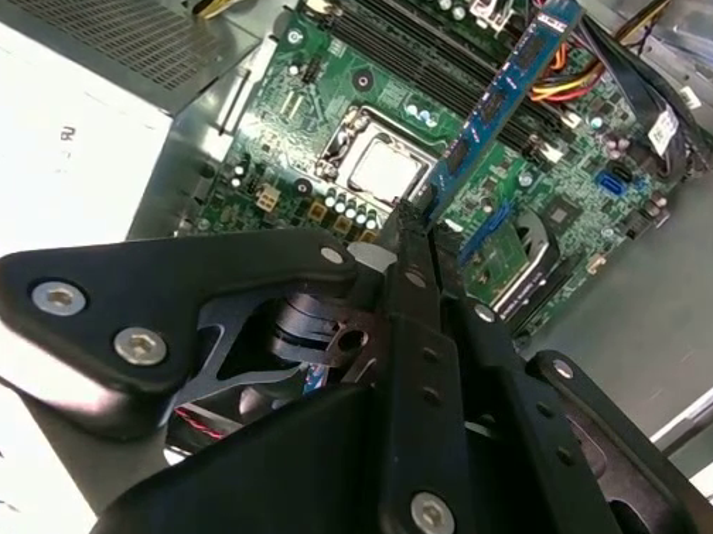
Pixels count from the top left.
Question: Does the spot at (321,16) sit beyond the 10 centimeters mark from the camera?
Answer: yes

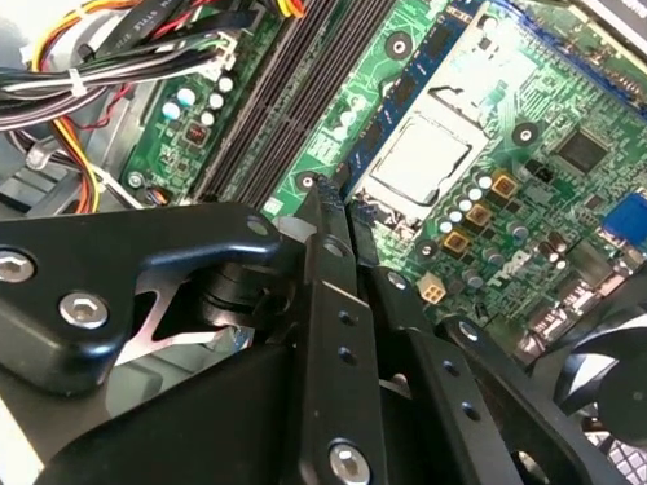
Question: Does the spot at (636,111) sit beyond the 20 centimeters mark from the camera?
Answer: yes

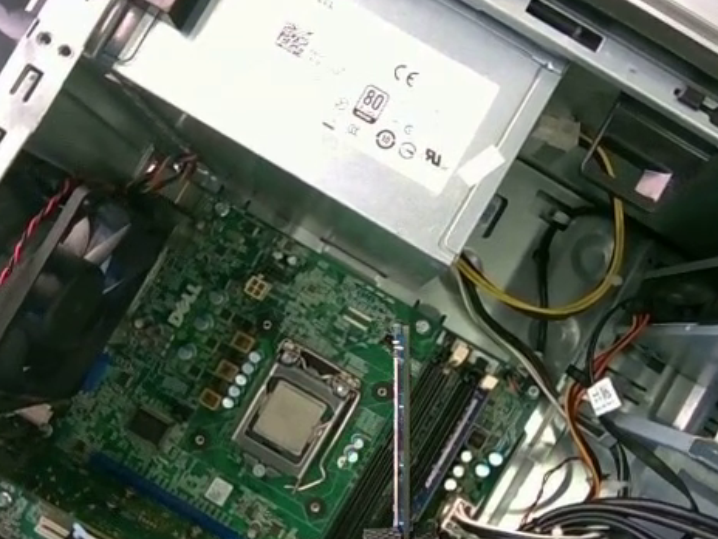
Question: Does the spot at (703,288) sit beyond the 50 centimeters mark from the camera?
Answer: no

